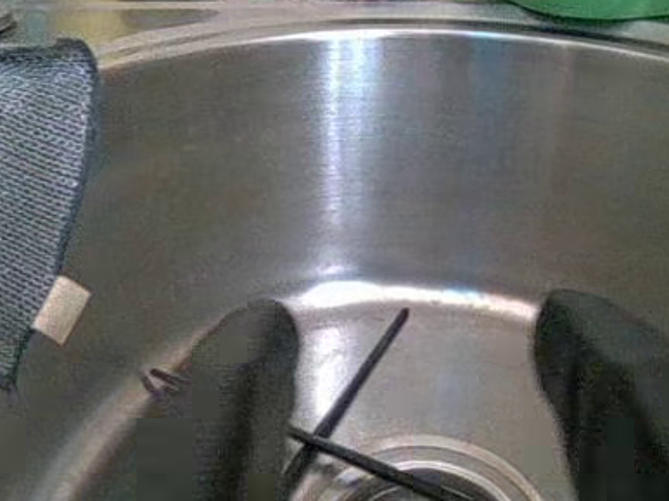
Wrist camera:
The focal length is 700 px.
<question>what is distance of point (33, 470) to the camera</question>
<answer>0.336 m.</answer>
<question>Guess how far point (9, 173) is from the lens.</question>
<answer>0.278 m.</answer>
<question>i need the depth for point (486, 318)</question>
<answer>0.423 m.</answer>
<question>What's the depth to point (367, 425)?</question>
<answer>0.383 m.</answer>
<question>distance from point (486, 318) to point (384, 232)?</question>
<answer>0.082 m.</answer>
